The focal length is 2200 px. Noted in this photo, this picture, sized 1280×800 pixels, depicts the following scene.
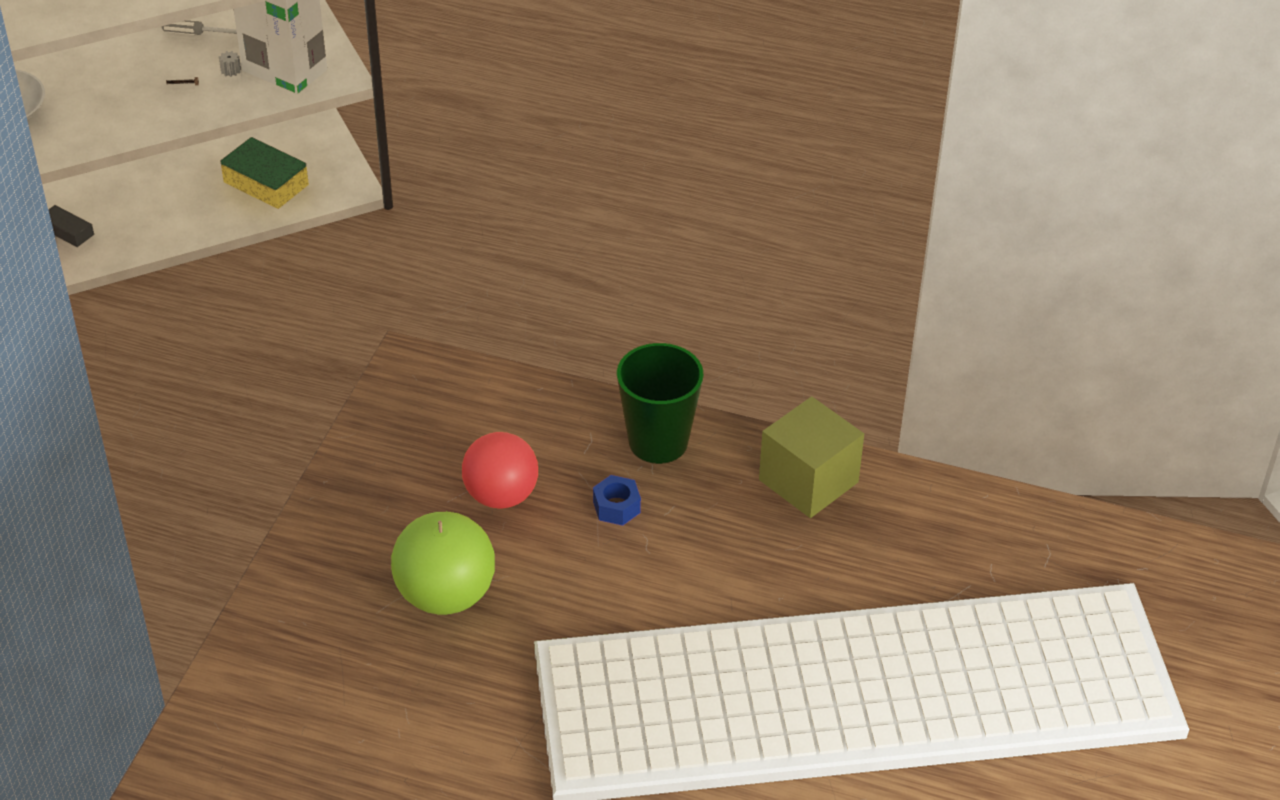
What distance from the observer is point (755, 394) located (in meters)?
2.783

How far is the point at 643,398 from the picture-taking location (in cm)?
162.3

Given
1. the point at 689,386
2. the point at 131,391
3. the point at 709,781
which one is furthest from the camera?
the point at 131,391

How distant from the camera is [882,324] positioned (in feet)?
9.438

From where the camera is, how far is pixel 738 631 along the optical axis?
1545 millimetres

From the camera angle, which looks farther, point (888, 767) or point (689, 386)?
point (689, 386)

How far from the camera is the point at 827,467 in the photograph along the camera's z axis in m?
1.617

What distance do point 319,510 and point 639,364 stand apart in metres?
0.264

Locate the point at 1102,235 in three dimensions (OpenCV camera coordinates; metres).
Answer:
(0.498, -0.177, 2.369)

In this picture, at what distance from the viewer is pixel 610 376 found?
280.3 centimetres

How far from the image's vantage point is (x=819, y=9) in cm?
336.9

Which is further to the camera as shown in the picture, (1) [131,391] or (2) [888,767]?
(1) [131,391]

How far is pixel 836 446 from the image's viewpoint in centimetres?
162.1

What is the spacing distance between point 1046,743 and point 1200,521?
4.018 feet

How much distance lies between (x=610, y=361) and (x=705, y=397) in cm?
13.6

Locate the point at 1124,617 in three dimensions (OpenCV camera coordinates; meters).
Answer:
(0.343, 0.154, 1.557)

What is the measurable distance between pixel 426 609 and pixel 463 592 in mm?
32

